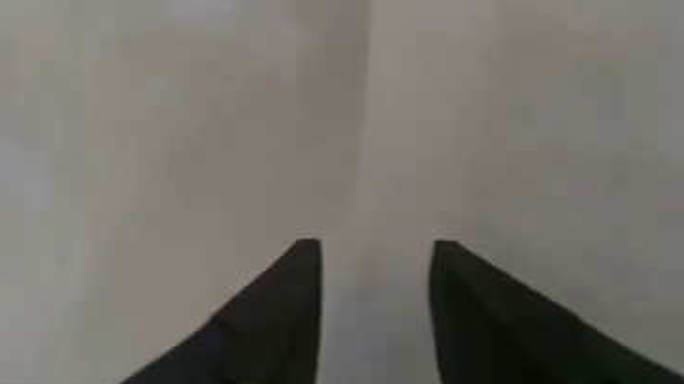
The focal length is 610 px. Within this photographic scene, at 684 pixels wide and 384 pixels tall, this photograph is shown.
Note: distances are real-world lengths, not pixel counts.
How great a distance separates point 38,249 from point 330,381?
3.39 inches

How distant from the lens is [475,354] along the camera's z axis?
0.081 meters

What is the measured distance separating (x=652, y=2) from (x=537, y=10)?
28mm

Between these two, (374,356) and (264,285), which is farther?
(374,356)

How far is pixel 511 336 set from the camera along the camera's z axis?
71 millimetres

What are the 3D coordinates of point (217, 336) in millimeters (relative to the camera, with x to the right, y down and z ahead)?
(-14, 16, 70)

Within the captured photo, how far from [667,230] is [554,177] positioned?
2.9 cm

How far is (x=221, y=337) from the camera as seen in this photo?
69mm

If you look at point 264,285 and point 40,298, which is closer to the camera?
point 264,285

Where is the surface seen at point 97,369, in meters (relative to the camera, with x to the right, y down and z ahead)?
(-0.065, 0.047, 0.158)

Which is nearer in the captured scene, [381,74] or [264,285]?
[264,285]

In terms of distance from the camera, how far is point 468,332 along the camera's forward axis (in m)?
0.084

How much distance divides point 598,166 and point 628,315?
0.118ft

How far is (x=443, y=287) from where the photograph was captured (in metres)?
0.093

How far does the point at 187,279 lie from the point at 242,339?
0.310 ft

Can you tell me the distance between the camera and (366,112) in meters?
0.158

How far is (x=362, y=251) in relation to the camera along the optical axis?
0.155 metres

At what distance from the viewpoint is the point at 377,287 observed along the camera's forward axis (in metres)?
0.155

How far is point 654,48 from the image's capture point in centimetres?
15.5

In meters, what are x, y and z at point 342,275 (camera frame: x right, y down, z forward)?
(0.000, 0.021, 0.155)

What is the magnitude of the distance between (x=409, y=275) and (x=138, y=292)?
0.071 meters
